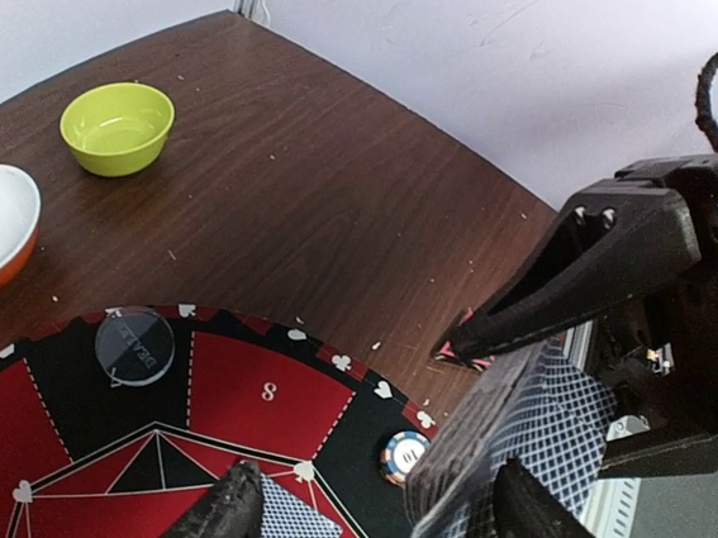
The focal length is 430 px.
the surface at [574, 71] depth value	19.5 inches
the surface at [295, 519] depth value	10.0 inches
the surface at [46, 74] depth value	15.9 inches
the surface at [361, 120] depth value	21.4 inches
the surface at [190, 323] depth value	12.3 inches
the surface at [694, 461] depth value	3.9 inches
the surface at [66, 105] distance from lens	15.6 inches
